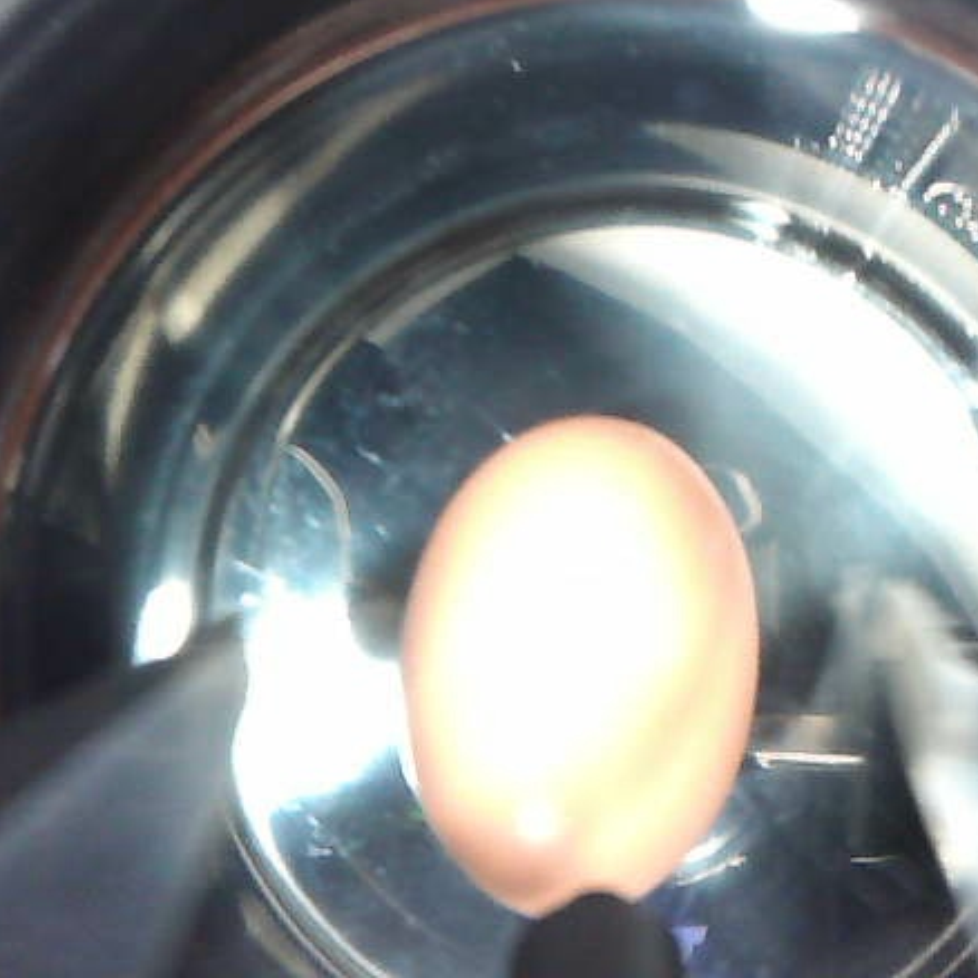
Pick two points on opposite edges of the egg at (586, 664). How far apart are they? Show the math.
Physical size ≈ 3.9 cm
Edges: (403, 674), (760, 656)
Size in pixels = √((760 − 403)² + (674 − 656)²) = 357 px
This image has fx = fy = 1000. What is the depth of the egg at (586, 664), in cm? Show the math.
Distance = focal length × physical size / size in pixels = 1000 × 3.9 / 357 = 10.9 cm
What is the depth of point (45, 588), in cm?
13.8
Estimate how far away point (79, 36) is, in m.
0.104
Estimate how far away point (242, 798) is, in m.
0.163
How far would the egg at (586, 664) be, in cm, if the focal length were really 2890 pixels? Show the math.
Distance = focal length × physical size / size in pixels = 2890 × 3.9 / 357 = 31.6 cm
